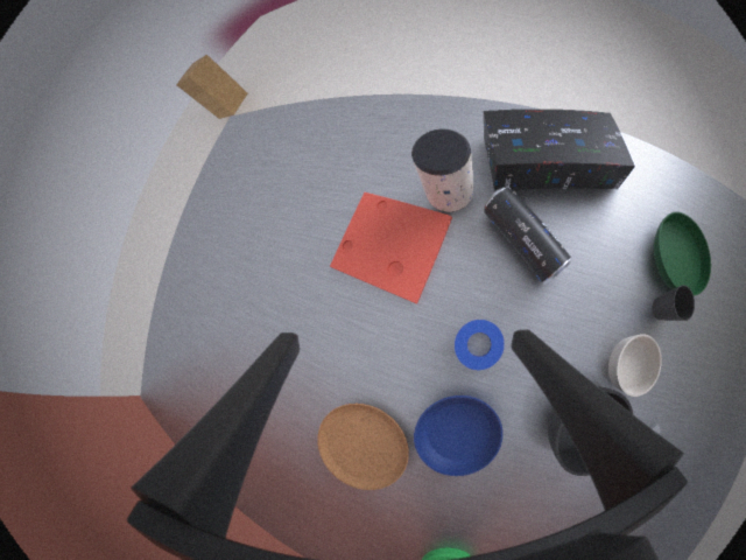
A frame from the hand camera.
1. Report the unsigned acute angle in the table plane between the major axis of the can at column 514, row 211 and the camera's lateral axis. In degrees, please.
57
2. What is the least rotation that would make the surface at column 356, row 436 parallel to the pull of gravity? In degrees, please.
90
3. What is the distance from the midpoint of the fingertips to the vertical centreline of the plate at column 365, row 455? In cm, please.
21.5
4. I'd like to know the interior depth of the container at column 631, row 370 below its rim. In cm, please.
2.9
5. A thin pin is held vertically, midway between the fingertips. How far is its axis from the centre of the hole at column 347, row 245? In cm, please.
21.6
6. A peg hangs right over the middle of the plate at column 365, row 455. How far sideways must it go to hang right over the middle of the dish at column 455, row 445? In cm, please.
14.6
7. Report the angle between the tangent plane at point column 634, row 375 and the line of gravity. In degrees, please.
90
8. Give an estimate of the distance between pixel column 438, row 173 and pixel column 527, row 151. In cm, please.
13.8
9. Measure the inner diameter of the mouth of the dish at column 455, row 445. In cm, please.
11.4
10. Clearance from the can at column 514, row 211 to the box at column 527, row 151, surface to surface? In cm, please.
1.5
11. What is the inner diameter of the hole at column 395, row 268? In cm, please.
2.4
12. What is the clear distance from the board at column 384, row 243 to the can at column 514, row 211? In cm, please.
4.9
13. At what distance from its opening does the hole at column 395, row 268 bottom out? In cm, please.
0.6
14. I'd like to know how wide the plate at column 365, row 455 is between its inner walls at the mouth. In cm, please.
14.4
